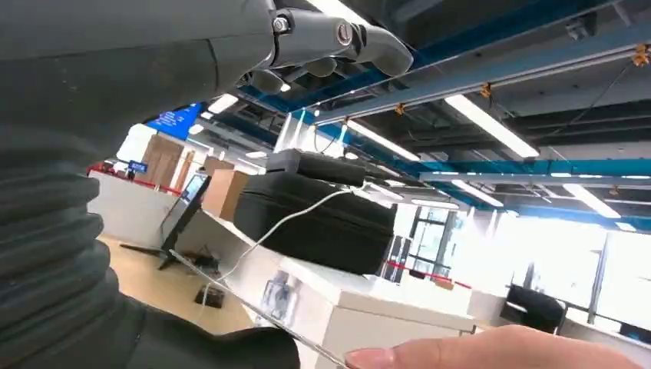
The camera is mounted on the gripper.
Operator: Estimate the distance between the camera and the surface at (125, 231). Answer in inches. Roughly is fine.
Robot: 51in
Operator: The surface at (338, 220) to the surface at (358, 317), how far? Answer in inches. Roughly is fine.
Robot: 8in
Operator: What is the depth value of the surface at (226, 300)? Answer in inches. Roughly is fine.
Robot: 38in
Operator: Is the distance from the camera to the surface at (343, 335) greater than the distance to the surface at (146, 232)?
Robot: No
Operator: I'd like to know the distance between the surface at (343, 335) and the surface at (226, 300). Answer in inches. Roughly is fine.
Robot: 30in
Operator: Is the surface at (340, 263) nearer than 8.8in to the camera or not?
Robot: No
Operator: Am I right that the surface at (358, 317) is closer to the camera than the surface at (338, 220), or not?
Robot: Yes
